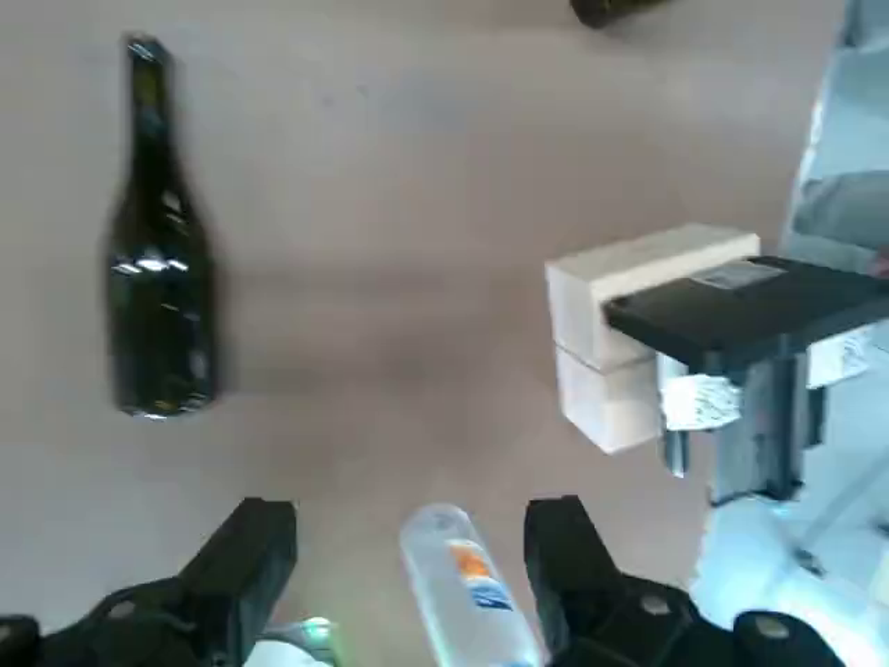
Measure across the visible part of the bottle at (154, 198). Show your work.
Physical size: about 29.8 cm
Endpoints: (144, 35), (168, 415)
Apparent size = sqrt((168 - 144)^2 + (415 - 35)^2) = 381 px
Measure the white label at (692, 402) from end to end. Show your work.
Physical size: about 6.4 cm
Endpoints: (661, 402), (739, 402)
Apparent size = 739 - 661 = 78 px
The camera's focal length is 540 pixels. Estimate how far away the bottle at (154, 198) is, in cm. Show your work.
Distance = focal length * physical size / apparent size = 540 * 29.8 / 381 = 42.2 cm
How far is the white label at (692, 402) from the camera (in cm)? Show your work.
Distance = focal length * physical size / apparent size = 540 * 6.4 / 78 = 44.3 cm
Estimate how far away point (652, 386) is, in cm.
57.0
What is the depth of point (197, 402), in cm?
45.5
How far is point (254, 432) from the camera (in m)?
0.56
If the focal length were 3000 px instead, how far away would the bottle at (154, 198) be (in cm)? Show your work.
Distance = focal length * physical size / apparent size = 3000 * 29.8 / 381 = 234.6 cm
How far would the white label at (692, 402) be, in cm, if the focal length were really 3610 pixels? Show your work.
Distance = focal length * physical size / apparent size = 3610 * 6.4 / 78 = 296.2 cm
